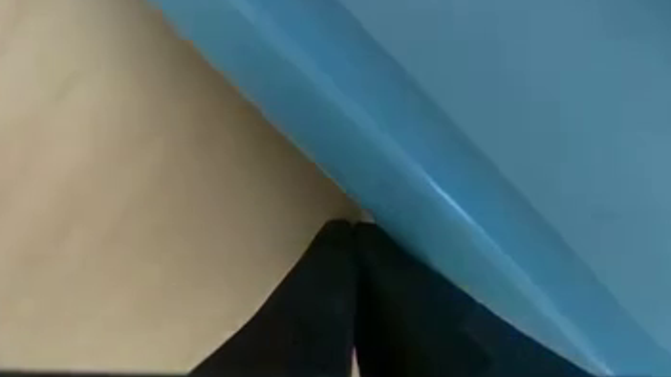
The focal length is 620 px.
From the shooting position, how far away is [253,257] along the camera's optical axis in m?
0.106

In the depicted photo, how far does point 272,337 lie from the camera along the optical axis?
6.6cm

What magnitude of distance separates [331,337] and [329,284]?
0.014 metres

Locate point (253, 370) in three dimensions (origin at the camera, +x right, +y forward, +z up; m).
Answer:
(-0.008, 0.060, -0.017)

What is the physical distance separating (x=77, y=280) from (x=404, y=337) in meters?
0.056

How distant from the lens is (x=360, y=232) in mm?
103

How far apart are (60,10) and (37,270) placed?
0.041 metres

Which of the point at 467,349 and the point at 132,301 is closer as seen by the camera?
the point at 467,349

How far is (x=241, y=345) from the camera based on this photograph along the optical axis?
0.065 meters

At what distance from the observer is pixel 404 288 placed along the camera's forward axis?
81 millimetres

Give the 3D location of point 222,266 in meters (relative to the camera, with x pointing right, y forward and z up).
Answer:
(-0.019, 0.104, -0.013)

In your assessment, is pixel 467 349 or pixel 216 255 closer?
pixel 467 349

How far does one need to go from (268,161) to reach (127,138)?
2.4cm

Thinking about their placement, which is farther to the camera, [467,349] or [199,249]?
[199,249]

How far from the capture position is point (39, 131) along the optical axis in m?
0.094

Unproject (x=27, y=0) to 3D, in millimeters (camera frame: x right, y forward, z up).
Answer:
(-47, 89, 29)

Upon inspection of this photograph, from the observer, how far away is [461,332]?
0.229 feet

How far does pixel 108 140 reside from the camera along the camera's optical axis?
9.6cm

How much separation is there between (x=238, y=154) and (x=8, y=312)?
0.148ft

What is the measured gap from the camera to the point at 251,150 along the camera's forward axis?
0.343 ft
